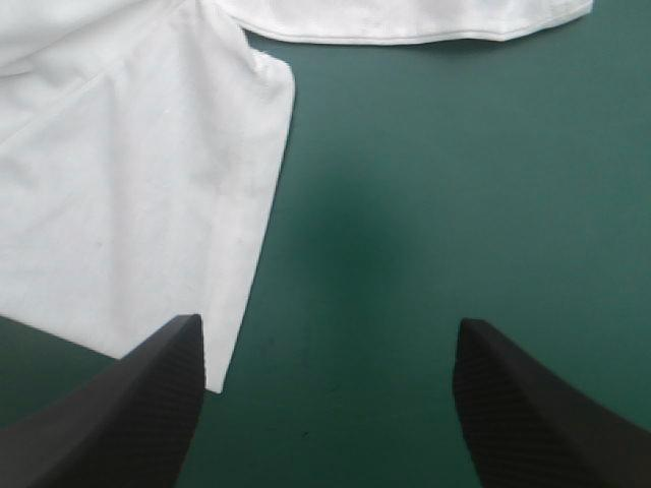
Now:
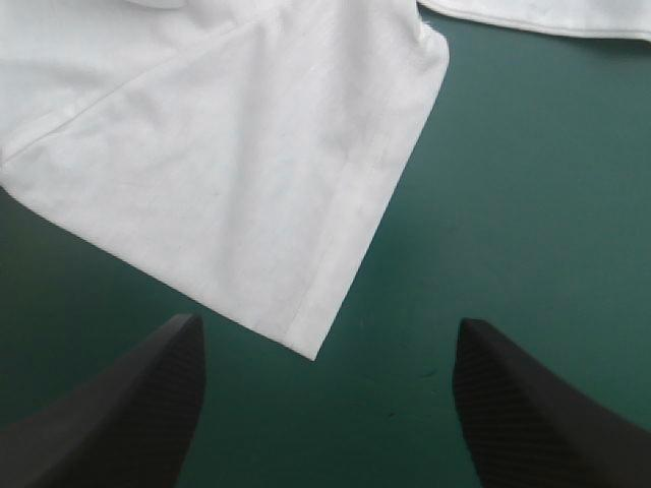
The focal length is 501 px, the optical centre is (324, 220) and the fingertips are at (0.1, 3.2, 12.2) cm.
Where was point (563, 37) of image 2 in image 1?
[399, 46]
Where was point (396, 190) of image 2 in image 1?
[271, 215]
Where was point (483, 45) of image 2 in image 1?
[326, 64]
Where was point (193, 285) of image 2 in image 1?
[92, 336]
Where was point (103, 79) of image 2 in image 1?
out of view
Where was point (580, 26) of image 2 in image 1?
[412, 34]
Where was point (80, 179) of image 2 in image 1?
out of view
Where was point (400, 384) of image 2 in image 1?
[308, 403]
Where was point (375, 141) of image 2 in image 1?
[241, 172]
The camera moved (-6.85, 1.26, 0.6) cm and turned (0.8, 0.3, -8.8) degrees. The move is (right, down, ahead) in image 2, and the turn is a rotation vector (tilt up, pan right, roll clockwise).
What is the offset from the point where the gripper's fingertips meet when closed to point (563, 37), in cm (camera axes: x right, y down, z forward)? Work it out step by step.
Same point in image 1: (399, 46)
Lens distortion: small
Without the rotation = (399, 46) rotated by (-0.8, -0.3, 8.8) degrees = (421, 67)
Shift in x = 421 - 563 = -142 px
Pixels from centre = 421 - 324 = 97 px
Depth = (focal length * move right - pixels from centre * move ahead) / shift = (501 * (-6.85) - 97 * 0.6) / (-142) = (-3431.85 - 58.2) / (-142) = -3490.05 / (-142) = 24.6 cm
Right of the camera: about 11.6 cm
Down from the camera: about -8.9 cm
From the fingertips = (right, down, depth) - fingertips = (11.6, -8.9, 24.6) - (0.1, 3.2, 12.2) = (11.5, -12.1, 12.4) cm
Between the fingers? no
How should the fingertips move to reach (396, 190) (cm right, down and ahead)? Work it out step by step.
Same point in image 1: (271, 215)
Lens distortion: small
Without the rotation = (271, 215) rotated by (-0.8, -0.3, 8.8) degrees = (269, 214)
Shift in x = 269 - 396 = -127 px
Pixels from centre = 269 - 324 = -55 px
Depth = (focal length * move right - pixels from centre * move ahead) / shift = (501 * (-6.85) - (-55) * 0.6) / (-127) = (-3431.85 - (-33)) / (-127) = -3398.85 / (-127) = 26.8 cm
Right of the camera = (x - centre x) * depth / focal length = (396 - 324) * 26.8 / 501 = 3.9 cm
Down from the camera = (y - centre y) * depth / focal length = (190 - 220) * 26.8 / 501 = -1.6 cm
From the fingertips = (right, down, depth) - fingertips = (3.9, -1.6, 26.8) - (0.1, 3.2, 12.2) = (3.8, -4.8, 14.6) cm
Between the fingers? no
